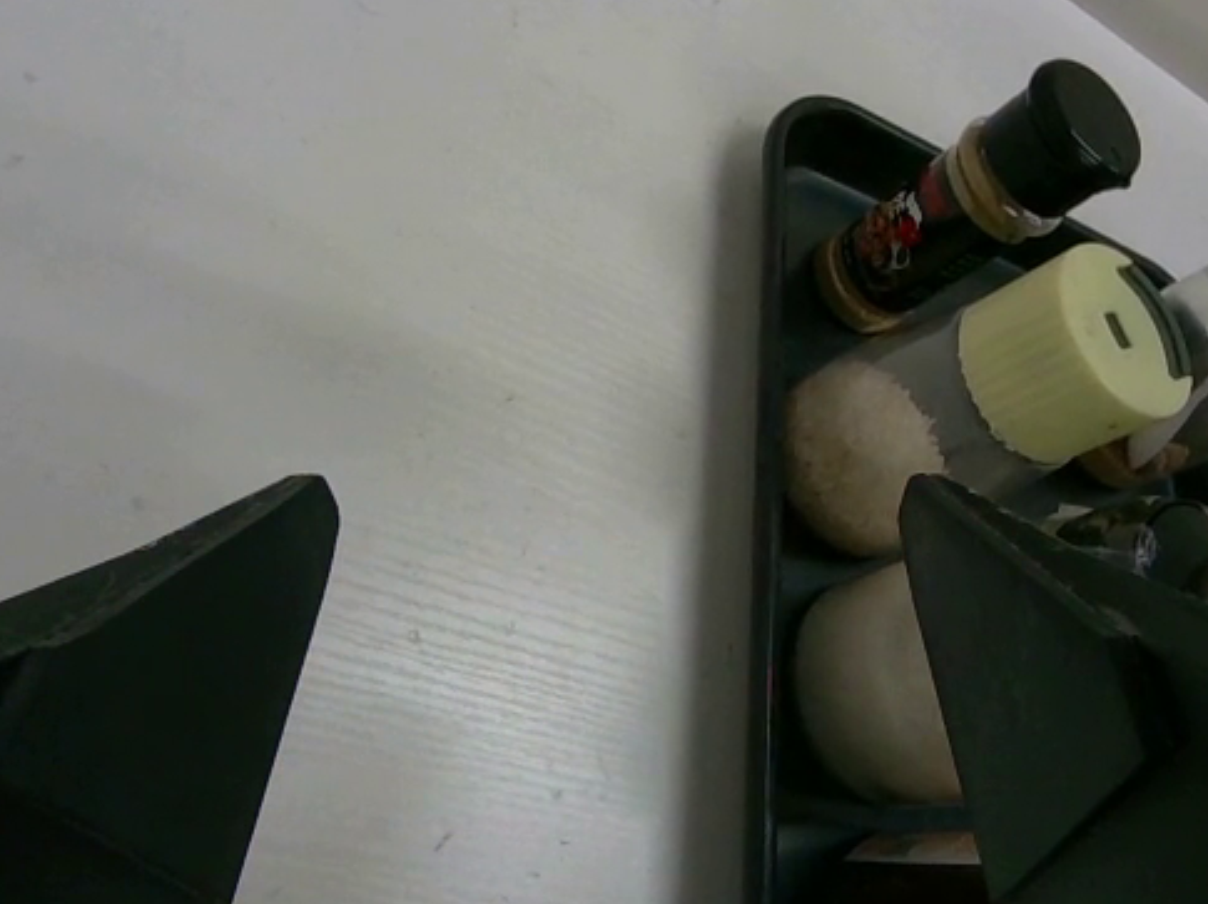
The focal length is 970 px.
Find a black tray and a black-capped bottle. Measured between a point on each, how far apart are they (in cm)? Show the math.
Black tray: pixel (830, 158), depth ≈ 36.1 cm
Black-capped bottle: pixel (1057, 145), depth ≈ 26.2 cm
Gap across the image ≈ 4.7 cm
Depth gap = 36.1 − 26.2 = 9.9 cm
Straight-line distance = √(gap across the image² + depth gap²) = √(4.7² + 9.9²) = 11.0 cm
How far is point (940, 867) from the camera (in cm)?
22.5
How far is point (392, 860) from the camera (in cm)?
20.7
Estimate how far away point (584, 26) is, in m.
0.334
